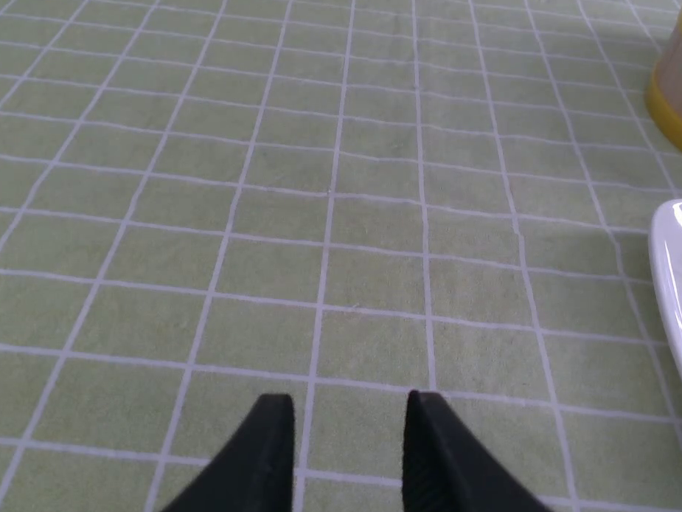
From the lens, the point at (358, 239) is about thirteen inches away.
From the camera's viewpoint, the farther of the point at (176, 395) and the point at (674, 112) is the point at (674, 112).
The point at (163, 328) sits eleven inches from the camera.
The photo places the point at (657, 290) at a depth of twelve inches.
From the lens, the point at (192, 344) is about eleven inches away.
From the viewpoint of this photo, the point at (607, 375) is eleven inches away.
